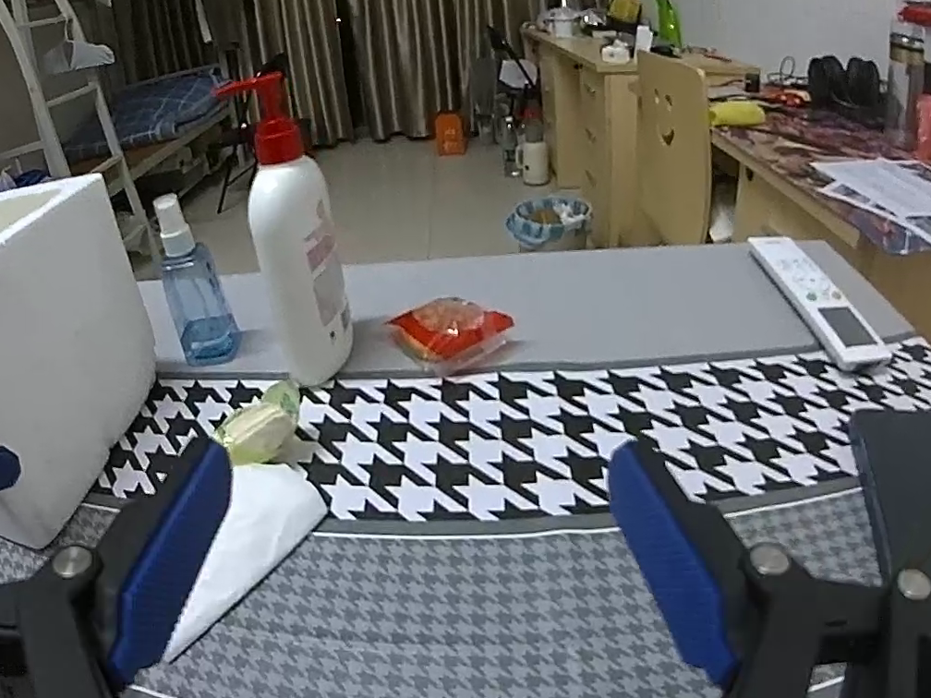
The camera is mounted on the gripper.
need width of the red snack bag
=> 70 millimetres
